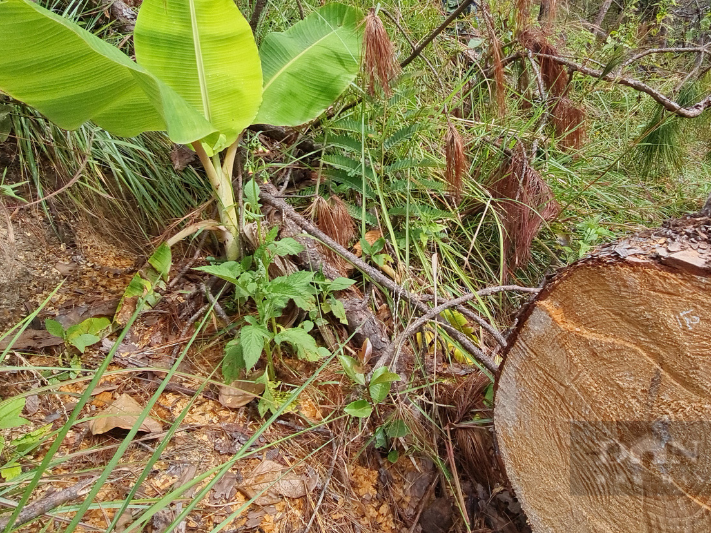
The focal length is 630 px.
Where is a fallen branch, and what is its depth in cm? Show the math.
Position in the image: (371, 272)
Edges: (258, 187), (495, 365)
Apparent span = √((495 - 258)² + (365 - 187)²) = 296 px
Actual span ≈ 58.7 cm
Distance = focal length × actual span / apparent span = 630 × 58.7 / 296 = 124.9 cm
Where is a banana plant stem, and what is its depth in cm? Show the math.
Position in the image: (223, 198)
Edges: (198, 142), (240, 258)
Apparent span = √((240 - 198)² + (258 - 142)²) = 123 px
Actual span ≈ 23.7 cm
Distance = focal length × actual span / apparent span = 630 × 23.7 / 123 = 121.4 cm
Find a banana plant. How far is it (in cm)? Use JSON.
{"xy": [173, 68], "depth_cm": 119.3}
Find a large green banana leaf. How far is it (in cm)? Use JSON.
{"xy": [73, 72], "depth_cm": 104.5}
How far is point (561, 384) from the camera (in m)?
0.860
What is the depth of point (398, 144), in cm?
143.5
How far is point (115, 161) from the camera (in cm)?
136.0
